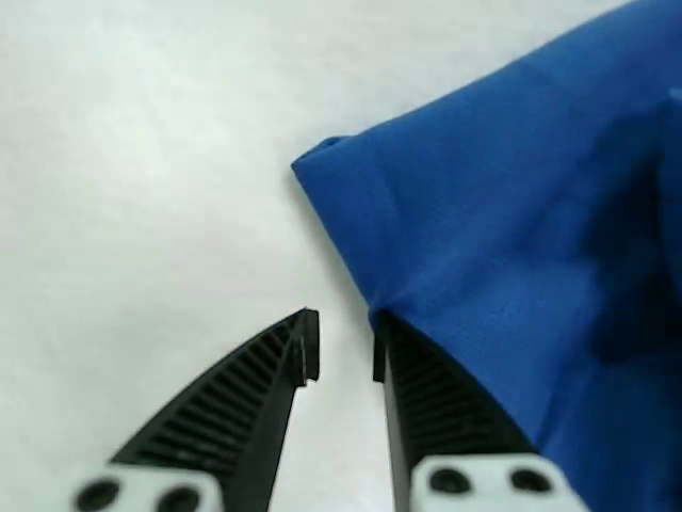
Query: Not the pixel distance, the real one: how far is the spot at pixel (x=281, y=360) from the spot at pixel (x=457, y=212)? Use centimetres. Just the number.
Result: 5.8
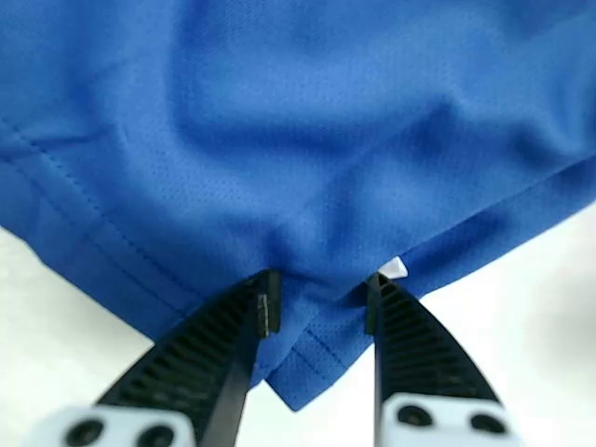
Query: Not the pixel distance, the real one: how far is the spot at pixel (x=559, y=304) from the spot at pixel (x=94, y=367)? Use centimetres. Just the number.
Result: 17.9
